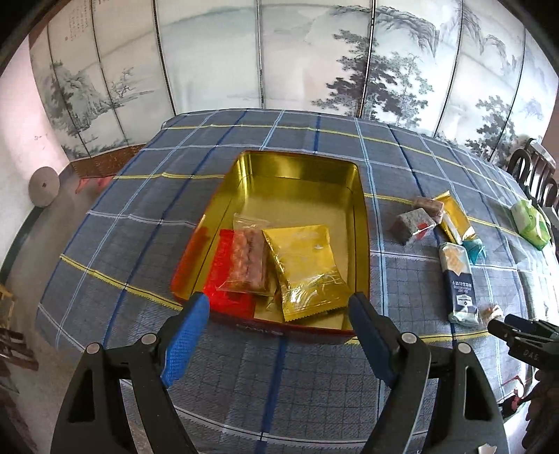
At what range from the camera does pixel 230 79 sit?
32.34 inches

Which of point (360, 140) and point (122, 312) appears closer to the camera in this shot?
point (122, 312)

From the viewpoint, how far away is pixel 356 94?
78.9 cm

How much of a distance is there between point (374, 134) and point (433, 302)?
420 mm

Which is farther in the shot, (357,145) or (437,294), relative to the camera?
(357,145)

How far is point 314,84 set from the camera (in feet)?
2.63

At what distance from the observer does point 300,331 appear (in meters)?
0.15

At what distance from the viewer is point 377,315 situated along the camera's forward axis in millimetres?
85

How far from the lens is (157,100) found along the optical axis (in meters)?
0.87

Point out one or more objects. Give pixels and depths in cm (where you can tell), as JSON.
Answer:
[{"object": "yellow packet", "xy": [304, 265], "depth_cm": 19.2}, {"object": "gold tin", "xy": [360, 224]}]

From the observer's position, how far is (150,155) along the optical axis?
408 millimetres

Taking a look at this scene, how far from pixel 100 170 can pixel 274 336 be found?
1.99 meters

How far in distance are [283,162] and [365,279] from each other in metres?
0.20

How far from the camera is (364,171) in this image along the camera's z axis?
349mm

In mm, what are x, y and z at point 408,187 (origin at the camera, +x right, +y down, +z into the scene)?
(230, -88, 326)

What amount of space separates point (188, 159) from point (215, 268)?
27.5 centimetres

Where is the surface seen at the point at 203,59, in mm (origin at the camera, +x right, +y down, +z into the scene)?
(-359, -851, 716)

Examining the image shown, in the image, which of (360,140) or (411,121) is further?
(411,121)
